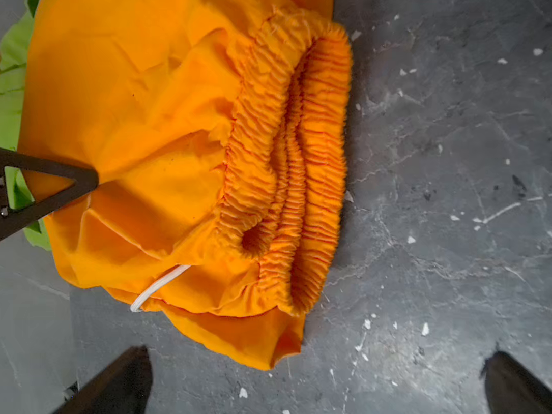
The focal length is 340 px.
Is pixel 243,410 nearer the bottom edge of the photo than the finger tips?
yes
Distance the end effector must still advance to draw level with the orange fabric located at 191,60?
6.4 in
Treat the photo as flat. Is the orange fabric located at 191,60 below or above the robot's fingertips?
above
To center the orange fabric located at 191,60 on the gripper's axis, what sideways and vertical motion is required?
left 3.1 in and up 1.9 in
